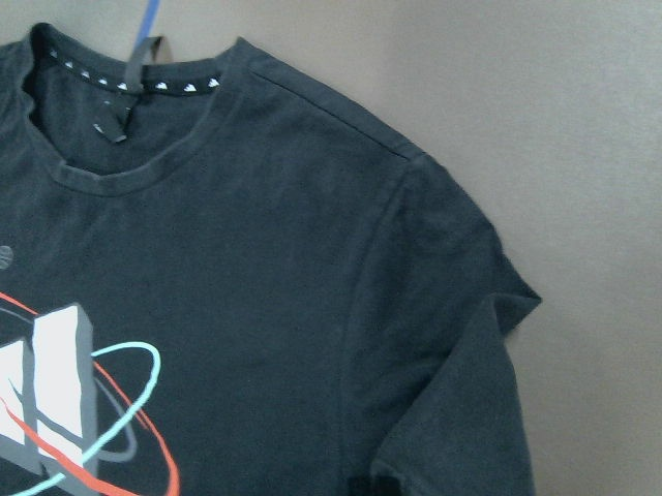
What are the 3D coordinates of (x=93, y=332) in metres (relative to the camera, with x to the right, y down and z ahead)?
(-0.160, 0.058, 0.321)

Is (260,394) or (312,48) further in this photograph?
(312,48)

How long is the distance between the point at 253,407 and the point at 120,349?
108 mm

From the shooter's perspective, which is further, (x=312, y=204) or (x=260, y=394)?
(x=312, y=204)

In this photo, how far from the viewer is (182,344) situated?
0.294 metres

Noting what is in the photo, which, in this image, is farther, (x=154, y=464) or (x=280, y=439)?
(x=154, y=464)

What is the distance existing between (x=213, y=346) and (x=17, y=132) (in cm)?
24.6

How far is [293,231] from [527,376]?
0.150 metres

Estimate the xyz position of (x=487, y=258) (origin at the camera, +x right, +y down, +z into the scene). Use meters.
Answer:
(0.083, 0.007, 0.255)

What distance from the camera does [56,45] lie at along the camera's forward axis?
373 millimetres

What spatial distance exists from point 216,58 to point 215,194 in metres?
0.097

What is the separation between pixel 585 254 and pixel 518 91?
97 millimetres

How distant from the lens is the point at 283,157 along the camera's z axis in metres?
0.301

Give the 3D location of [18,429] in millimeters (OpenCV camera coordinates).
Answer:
(-215, 126, 326)

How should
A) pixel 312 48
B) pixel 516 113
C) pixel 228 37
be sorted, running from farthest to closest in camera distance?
pixel 228 37 → pixel 312 48 → pixel 516 113

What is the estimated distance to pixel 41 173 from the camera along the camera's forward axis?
357 millimetres

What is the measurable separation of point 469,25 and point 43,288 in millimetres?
333

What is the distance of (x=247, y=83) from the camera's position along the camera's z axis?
310mm

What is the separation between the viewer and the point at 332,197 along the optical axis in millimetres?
285

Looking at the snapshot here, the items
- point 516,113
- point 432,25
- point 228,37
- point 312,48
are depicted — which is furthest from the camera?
point 228,37

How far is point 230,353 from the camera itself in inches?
10.99

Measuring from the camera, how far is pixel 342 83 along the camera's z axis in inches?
11.82

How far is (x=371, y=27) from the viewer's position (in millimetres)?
301
